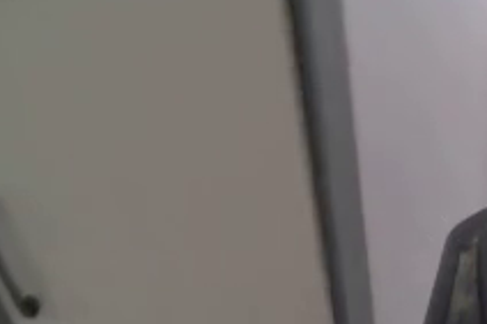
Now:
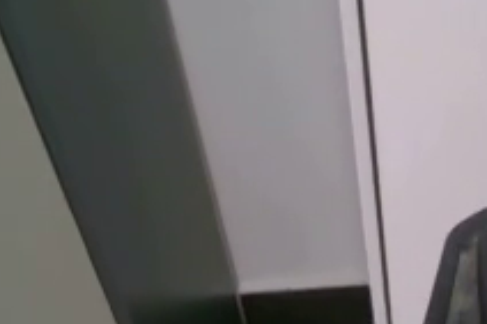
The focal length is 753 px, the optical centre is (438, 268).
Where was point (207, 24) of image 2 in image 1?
[394, 209]
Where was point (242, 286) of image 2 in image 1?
out of view
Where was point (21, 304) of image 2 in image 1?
out of view
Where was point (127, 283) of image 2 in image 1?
out of view
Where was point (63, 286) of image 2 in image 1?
out of view
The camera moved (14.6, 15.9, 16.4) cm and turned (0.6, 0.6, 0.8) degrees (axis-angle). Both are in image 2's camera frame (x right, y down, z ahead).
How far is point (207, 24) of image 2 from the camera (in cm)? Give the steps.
Same point in image 1: (394, 209)
Lens distortion: small
With the camera's turn undone = (394, 209) rotated by (-0.6, -0.6, -0.8) degrees = (385, 218)
Shift in y = 218 - 24 = 194 px
Pixels from centre = 218 - 268 = -50 px
Depth = (focal length * move down - pixels from centre * move ahead) / shift = (753 * 15.9 - (-50) * 16.4) / 194 = (11972.7 - (-820)) / 194 = 12792.7 / 194 = 65.9 cm
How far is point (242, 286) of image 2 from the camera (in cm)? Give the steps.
Same point in image 1: out of view, so can't triangulate
Depth by eye: about 84.1 cm
